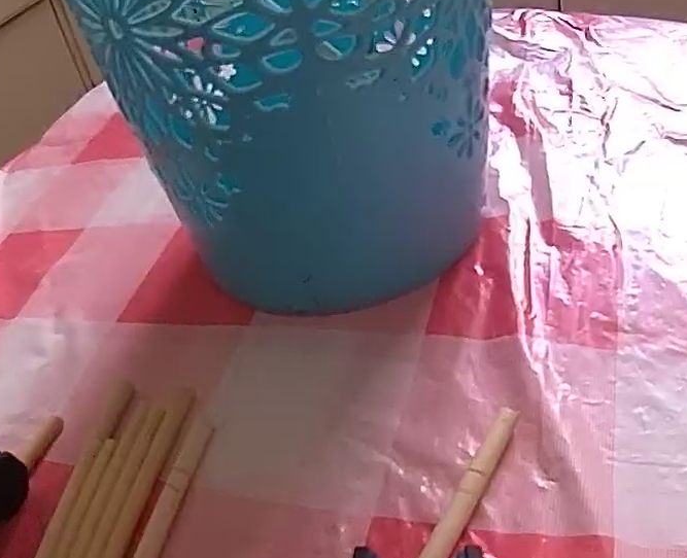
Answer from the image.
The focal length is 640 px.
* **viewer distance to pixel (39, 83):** 1332 millimeters
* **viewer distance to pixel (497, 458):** 139 millimeters
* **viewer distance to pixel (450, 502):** 132 millimeters
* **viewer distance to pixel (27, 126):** 1325 millimeters
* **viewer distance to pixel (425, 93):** 151 millimeters
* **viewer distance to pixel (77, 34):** 1393 millimeters
